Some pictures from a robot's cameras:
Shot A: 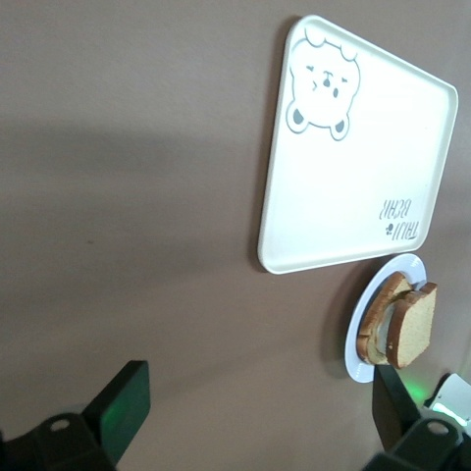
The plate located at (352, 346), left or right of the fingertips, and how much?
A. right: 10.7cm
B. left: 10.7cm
A.
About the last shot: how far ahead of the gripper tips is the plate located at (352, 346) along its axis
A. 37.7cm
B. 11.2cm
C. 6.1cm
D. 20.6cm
A.
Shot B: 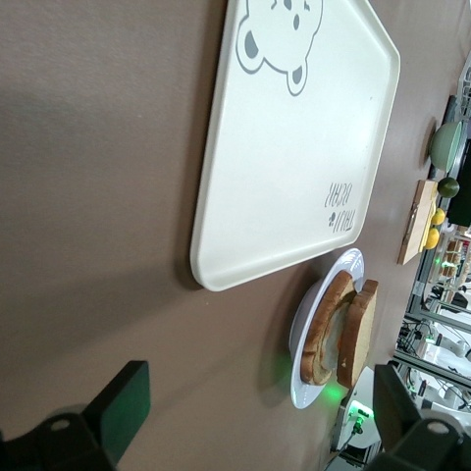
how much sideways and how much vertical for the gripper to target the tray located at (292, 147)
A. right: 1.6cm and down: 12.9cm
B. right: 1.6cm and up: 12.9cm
B.
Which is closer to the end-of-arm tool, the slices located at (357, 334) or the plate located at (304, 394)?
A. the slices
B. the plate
A.
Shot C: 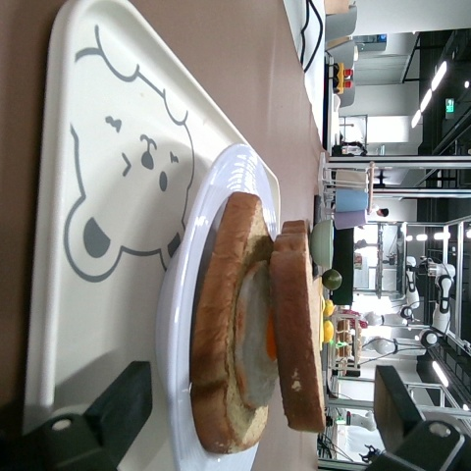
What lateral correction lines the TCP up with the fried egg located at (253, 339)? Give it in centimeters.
Left: 0.7cm.
